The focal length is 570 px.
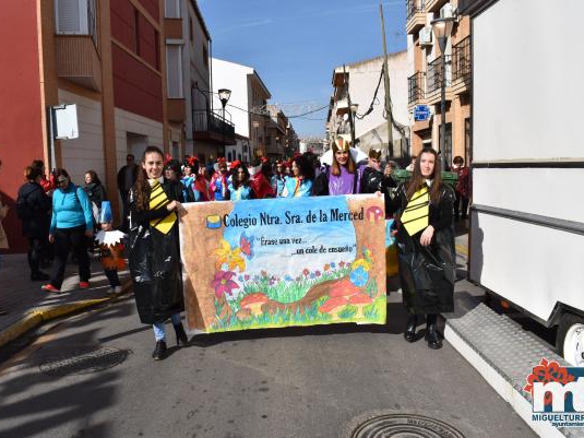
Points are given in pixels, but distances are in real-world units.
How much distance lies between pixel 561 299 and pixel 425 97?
68.7 feet

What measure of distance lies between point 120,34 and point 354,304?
1399 centimetres

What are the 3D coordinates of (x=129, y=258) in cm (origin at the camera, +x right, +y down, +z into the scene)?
(-144, 35, 499)

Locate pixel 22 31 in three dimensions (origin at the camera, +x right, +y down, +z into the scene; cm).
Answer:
(-510, -355, 1062)

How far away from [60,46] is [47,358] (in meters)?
7.98

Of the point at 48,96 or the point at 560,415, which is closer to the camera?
the point at 560,415

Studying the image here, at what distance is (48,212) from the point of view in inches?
351

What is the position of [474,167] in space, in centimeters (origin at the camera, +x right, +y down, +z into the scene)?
(188, -53, 588)

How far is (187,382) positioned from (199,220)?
1.39m

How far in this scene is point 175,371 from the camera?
4.65 m

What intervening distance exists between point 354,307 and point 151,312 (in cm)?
182

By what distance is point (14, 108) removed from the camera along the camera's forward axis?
10568mm

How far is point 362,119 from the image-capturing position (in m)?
48.8

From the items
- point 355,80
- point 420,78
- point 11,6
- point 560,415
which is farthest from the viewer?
point 355,80

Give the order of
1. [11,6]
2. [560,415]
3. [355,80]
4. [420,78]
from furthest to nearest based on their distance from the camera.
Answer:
[355,80], [420,78], [11,6], [560,415]

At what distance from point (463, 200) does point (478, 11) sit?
8.80 meters

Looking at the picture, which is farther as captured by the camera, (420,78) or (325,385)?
(420,78)

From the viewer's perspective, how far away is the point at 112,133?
15.0 meters

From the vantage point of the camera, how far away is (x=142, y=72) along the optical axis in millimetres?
18840

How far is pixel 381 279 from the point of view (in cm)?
521

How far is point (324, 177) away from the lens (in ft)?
20.5

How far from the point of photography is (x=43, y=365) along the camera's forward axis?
196 inches
